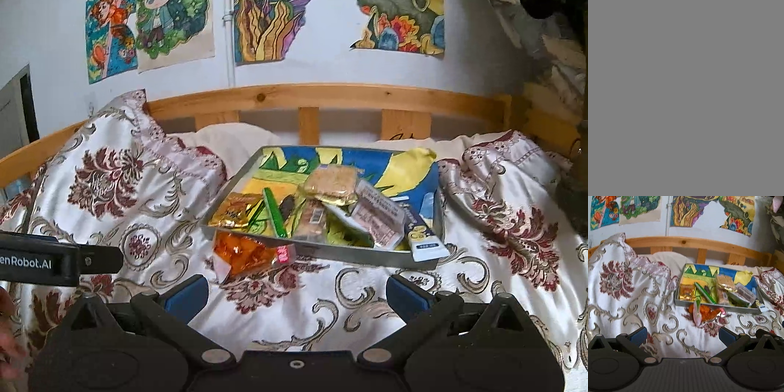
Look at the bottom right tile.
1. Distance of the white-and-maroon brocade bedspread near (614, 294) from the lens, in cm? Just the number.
30.8
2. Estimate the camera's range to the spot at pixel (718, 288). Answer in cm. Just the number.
40.7
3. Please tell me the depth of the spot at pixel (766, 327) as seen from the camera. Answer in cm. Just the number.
27.5
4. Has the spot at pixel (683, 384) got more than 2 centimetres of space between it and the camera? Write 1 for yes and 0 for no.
1
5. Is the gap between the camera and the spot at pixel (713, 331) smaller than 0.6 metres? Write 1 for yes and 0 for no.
1
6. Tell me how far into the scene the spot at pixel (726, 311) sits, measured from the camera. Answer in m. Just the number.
0.375
